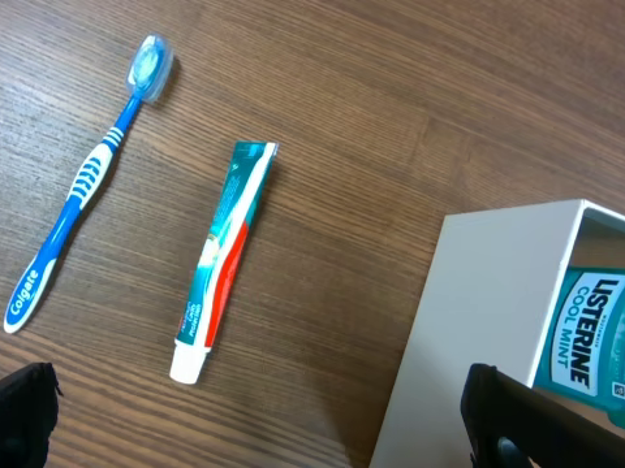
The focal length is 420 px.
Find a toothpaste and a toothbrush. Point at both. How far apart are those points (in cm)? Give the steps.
Toothpaste: pixel (254, 154), depth ~ 24.3 cm
Toothbrush: pixel (147, 76), depth ~ 23.2 cm
Difference across the image ~ 7.2 cm
Depth difference = 24.3 - 23.2 = 1.1 cm
Straight-line distance = sqrt(difference across the image**2 + depth difference**2) = sqrt(7.2**2 + 1.1**2) = 7.3 cm
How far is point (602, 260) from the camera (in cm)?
24.7
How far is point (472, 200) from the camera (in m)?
0.287
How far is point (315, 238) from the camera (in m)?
0.267
